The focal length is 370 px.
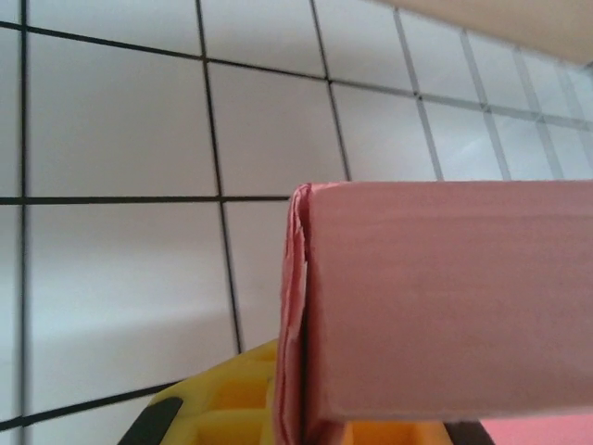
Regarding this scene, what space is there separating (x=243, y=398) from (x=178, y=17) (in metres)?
0.26

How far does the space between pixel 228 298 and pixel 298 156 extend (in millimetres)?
112

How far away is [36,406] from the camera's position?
6.33 inches

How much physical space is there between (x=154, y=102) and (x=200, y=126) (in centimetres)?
3.0

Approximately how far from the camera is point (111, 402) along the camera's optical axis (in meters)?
0.17

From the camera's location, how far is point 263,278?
224mm

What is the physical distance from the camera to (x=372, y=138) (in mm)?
298

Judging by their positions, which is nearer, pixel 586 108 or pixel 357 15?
pixel 357 15

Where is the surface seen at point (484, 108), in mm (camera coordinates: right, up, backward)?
(201, 123, -386)

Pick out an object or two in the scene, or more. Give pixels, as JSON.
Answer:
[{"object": "folded card layers", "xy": [295, 324]}, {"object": "broad pink panel", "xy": [445, 297]}]

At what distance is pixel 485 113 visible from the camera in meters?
0.38

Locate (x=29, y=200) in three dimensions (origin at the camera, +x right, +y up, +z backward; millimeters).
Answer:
(-132, 12, -180)

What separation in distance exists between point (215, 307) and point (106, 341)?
0.06 meters

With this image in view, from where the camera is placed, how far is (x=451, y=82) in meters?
0.37

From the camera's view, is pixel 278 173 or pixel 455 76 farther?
pixel 455 76

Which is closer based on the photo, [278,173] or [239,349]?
[239,349]

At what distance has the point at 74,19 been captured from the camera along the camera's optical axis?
0.21 meters

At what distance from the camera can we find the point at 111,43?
22.2cm
